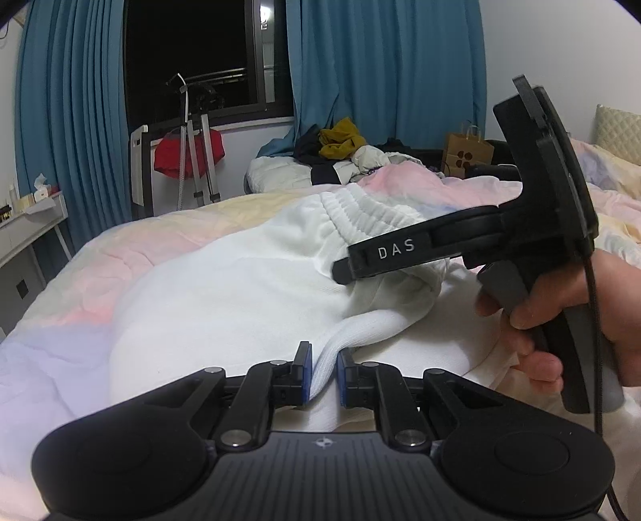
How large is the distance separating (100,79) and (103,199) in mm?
723

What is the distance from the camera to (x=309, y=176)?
126.4 centimetres

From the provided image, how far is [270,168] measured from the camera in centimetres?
131.9

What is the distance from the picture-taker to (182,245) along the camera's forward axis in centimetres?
51.2

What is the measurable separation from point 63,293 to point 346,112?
64.61 inches

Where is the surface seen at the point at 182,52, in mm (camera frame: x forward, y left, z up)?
(1307, 826, 1348)

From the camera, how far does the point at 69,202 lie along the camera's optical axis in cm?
131.4

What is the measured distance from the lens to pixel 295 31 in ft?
3.917

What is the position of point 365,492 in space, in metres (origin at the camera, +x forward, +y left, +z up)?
(0.048, -0.009, -0.041)

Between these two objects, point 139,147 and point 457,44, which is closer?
point 139,147

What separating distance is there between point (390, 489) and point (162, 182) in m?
1.758

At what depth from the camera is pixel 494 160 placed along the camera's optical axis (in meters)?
1.585

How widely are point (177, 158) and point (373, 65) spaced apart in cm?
120.9

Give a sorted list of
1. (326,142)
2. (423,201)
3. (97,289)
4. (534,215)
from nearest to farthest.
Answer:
(534,215), (97,289), (423,201), (326,142)

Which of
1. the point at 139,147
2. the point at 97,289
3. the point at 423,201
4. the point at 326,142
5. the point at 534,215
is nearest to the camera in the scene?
the point at 534,215

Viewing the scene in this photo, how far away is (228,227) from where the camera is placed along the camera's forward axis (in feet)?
1.878

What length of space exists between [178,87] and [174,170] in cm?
41.8

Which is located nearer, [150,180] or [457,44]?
[150,180]

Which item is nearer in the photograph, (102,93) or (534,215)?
(534,215)

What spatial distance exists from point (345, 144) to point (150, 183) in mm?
881

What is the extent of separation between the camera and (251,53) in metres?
1.427

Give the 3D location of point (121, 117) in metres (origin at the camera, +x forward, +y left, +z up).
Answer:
(1.256, 1.106, 0.900)

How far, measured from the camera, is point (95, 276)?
0.433 m
